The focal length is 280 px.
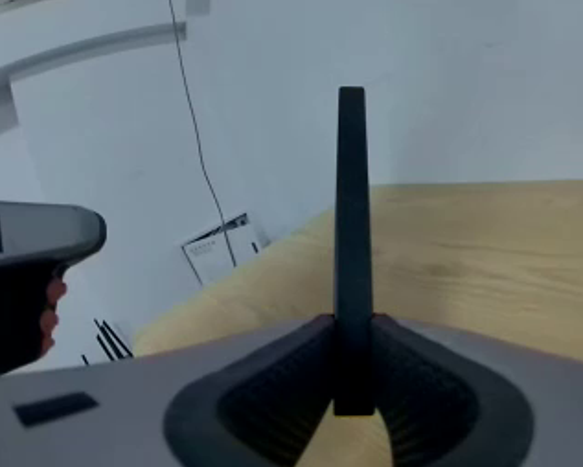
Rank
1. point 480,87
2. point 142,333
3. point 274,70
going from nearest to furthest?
point 480,87 → point 142,333 → point 274,70

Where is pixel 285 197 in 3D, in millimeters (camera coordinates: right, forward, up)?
(-24, 1086, 138)

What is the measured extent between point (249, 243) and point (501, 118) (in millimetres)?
896

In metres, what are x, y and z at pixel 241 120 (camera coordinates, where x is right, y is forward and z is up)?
(-0.211, 1.062, 0.444)

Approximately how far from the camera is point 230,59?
36.22 inches

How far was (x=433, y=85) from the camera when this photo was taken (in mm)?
412

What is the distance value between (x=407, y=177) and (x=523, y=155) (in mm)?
260

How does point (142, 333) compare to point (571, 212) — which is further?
point (142, 333)

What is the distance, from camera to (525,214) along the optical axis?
0.31 metres

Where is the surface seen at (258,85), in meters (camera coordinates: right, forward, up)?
(-0.127, 0.857, 0.489)

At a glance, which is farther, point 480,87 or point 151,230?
point 151,230

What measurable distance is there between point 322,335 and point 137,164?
1.05 m

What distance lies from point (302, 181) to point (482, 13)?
71.7 cm

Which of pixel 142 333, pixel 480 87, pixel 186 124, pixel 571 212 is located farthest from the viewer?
pixel 186 124

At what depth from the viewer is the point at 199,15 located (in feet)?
2.90

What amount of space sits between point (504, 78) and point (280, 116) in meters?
0.67

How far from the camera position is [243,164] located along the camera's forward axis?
113.0 cm

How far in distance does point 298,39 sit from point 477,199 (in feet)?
1.92

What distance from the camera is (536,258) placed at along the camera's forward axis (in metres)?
0.24

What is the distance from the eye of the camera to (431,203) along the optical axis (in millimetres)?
463

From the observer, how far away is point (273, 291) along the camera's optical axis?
1.395ft

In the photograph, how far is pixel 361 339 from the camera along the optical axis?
0.350 ft

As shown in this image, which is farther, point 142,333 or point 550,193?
point 142,333
